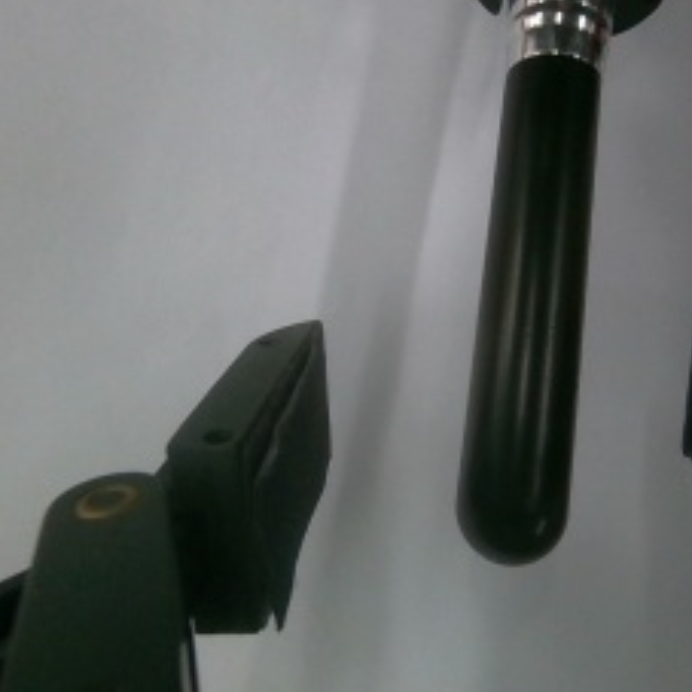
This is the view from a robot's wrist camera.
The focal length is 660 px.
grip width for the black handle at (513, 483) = 0.014 m.
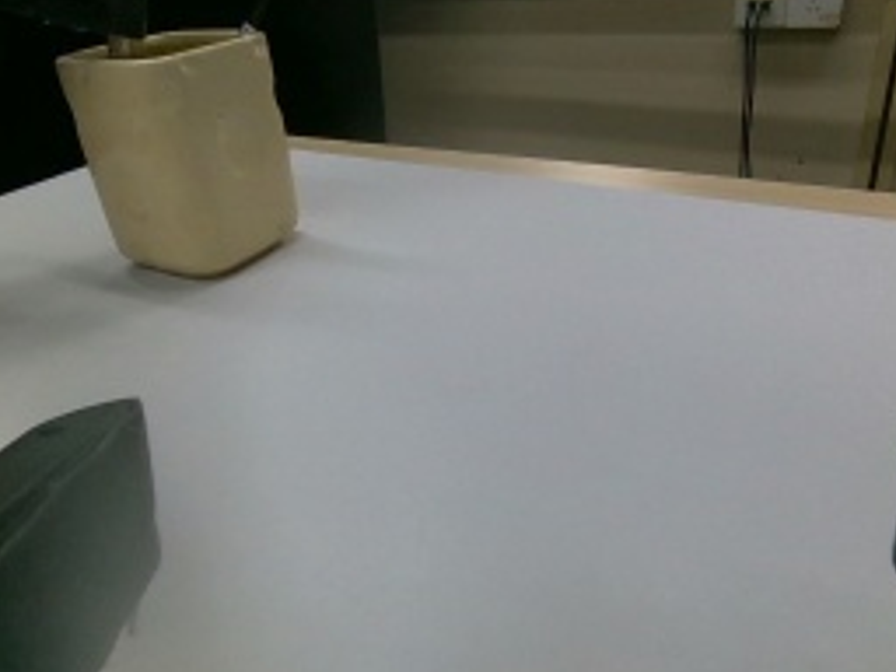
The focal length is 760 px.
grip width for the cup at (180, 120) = 0.097 m.
